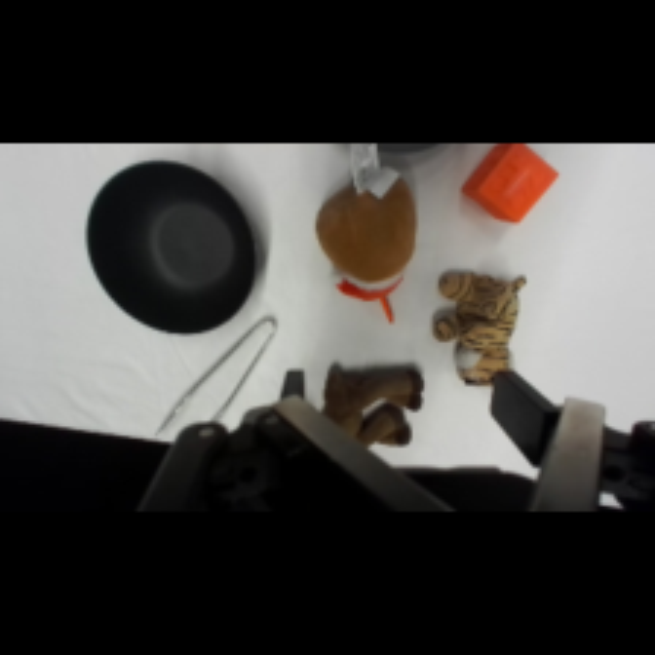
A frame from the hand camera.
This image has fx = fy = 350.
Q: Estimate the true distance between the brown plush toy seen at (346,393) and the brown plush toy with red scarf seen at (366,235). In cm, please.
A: 19.7
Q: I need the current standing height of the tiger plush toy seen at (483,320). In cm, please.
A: 6.1
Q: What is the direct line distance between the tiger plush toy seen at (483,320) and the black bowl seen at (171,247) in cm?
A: 36.6
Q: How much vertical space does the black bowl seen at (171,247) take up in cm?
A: 6.4
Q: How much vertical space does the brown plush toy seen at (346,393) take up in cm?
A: 4.7
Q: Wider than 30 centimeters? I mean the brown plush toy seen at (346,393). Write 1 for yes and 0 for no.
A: 0
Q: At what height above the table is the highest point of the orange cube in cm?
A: 5.3
